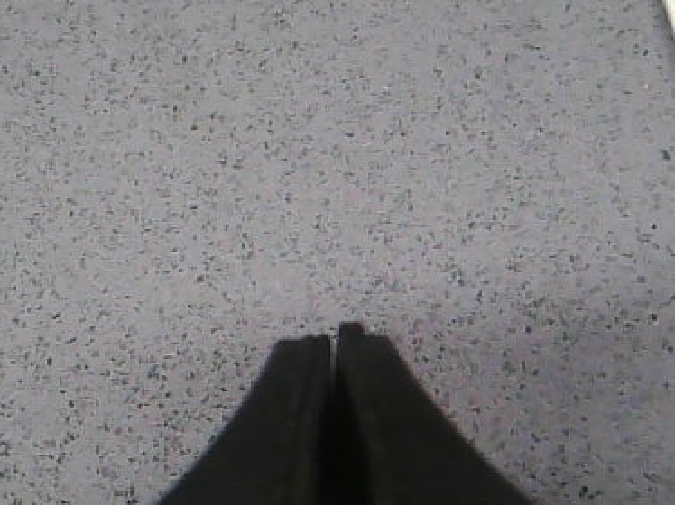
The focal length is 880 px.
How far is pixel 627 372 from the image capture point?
298 mm

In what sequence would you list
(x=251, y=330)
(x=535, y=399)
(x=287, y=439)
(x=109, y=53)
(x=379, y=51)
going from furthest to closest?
(x=109, y=53) > (x=379, y=51) > (x=251, y=330) > (x=535, y=399) > (x=287, y=439)

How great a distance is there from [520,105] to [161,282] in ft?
0.503

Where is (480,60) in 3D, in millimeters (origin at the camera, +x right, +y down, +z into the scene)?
(57, -76, 347)

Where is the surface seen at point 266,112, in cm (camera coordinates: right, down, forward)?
(-2.9, -5.7, 35.6)

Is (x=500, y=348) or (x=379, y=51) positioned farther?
(x=379, y=51)

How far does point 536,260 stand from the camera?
315 millimetres

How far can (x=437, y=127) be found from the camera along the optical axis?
0.340 m

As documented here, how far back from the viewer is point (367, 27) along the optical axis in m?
0.361

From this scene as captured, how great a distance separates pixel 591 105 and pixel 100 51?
20.8cm

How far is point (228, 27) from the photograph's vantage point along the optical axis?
0.374 m

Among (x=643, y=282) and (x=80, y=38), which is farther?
(x=80, y=38)

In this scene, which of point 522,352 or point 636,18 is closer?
point 522,352

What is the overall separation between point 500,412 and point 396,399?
0.206 m

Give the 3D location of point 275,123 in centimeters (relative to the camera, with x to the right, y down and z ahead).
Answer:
(-2.5, -5.2, 35.3)

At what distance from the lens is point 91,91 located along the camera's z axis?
0.375 metres

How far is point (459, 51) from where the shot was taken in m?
0.350

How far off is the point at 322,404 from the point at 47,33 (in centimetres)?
33.2

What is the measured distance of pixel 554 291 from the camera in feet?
1.019

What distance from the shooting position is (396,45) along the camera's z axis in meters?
0.356

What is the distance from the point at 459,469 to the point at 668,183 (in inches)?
10.11

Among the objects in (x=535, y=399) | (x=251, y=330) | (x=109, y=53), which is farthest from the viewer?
(x=109, y=53)

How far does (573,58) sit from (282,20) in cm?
12.1
